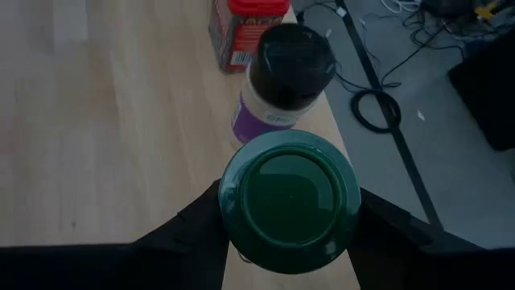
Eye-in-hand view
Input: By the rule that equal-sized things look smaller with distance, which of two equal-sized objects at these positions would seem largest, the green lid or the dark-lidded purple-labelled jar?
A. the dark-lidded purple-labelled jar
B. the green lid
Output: B
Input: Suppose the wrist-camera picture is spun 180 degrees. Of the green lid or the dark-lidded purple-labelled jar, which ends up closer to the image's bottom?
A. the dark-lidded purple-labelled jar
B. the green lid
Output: A
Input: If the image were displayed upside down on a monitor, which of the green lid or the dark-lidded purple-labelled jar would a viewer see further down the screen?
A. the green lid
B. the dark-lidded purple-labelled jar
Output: B
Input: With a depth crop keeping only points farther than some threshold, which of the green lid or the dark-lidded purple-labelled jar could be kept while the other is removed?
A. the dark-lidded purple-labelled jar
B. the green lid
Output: A
